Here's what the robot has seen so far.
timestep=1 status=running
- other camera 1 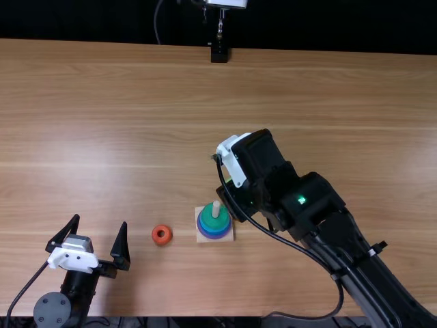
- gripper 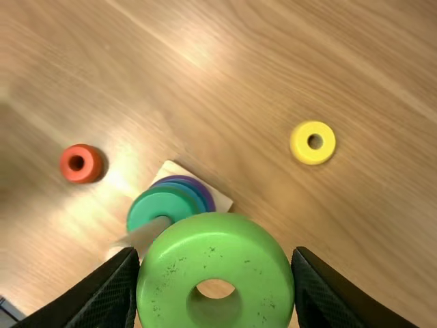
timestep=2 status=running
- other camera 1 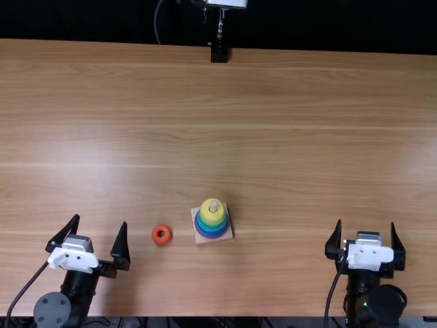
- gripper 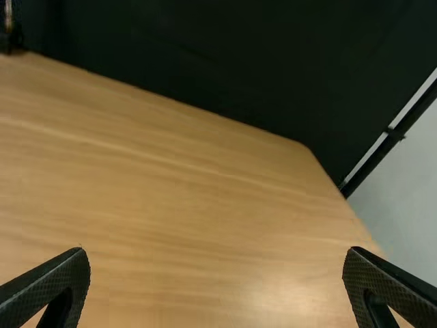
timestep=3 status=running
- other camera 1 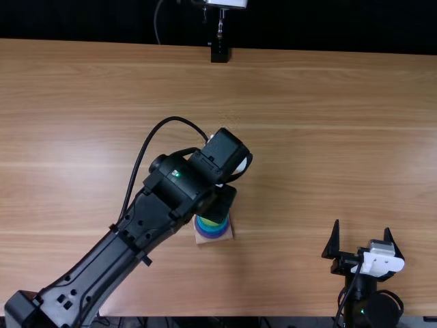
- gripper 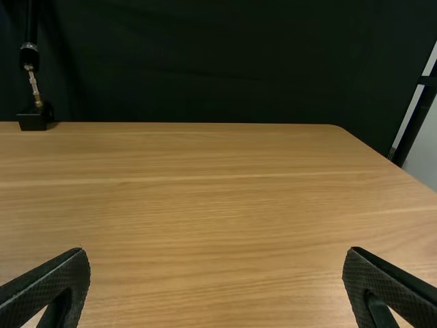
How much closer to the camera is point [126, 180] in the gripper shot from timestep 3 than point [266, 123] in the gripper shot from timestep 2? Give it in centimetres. 32.3 cm
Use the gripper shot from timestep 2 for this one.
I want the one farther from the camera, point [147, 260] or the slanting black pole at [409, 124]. the slanting black pole at [409, 124]
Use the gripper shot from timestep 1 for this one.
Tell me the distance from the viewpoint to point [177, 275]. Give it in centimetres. approximately 8.1 cm
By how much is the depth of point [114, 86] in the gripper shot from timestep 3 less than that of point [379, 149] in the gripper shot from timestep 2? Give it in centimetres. 12.8 cm
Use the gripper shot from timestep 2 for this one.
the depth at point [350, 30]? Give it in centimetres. approximately 60.2 cm
